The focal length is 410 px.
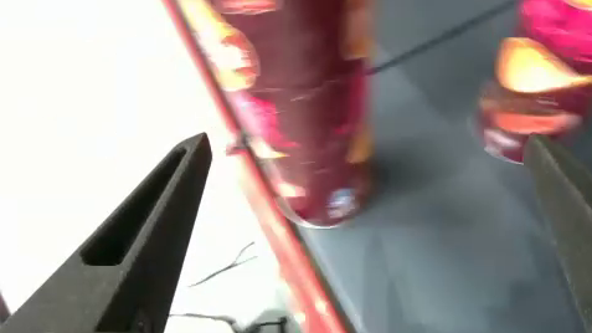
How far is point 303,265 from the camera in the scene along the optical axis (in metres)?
0.267

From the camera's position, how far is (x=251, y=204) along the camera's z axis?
11.95 inches

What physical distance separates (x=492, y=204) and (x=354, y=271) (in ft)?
0.333

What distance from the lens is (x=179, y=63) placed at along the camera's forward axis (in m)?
0.381

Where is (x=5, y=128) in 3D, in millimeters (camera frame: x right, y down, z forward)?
(-1052, -139, 1579)

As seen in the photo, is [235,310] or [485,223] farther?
[235,310]

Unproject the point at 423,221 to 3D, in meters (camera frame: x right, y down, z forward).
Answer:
(0.085, 0.037, 0.260)

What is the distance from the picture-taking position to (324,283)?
0.839 feet

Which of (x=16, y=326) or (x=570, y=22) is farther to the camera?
(x=570, y=22)

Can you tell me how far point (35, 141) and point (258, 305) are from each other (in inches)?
40.70

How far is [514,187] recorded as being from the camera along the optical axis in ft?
0.853

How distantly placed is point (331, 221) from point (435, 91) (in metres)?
0.140

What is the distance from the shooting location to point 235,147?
1.062 feet

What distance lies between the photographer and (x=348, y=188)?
0.226 meters

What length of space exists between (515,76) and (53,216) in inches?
58.38

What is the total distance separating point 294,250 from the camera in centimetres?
27.4

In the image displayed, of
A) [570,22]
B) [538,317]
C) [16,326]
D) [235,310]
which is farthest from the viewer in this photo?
[235,310]

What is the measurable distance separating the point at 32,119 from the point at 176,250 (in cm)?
174.8

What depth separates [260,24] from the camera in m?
0.117

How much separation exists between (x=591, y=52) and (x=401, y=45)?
185 mm

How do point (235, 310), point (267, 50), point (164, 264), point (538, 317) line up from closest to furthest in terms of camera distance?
point (164, 264) → point (267, 50) → point (538, 317) → point (235, 310)

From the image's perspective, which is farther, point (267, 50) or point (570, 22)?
point (570, 22)

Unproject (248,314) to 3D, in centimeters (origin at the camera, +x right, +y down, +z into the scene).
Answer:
(-11.9, 39.0, 108.3)
